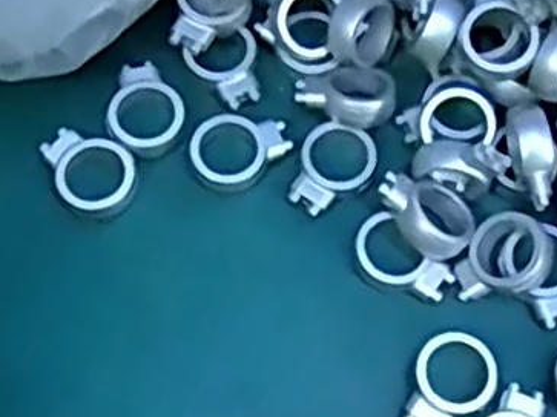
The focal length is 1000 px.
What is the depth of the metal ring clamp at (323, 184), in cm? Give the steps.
Endpoints: (338, 122), (312, 216)
Real span ≈ 3.3 cm
Apparent span = √((338 − 312)² + (216 − 122)²) = 98 px
Distance = focal length × real span / apparent span = 1000 × 3.3 / 98 = 33.7 cm
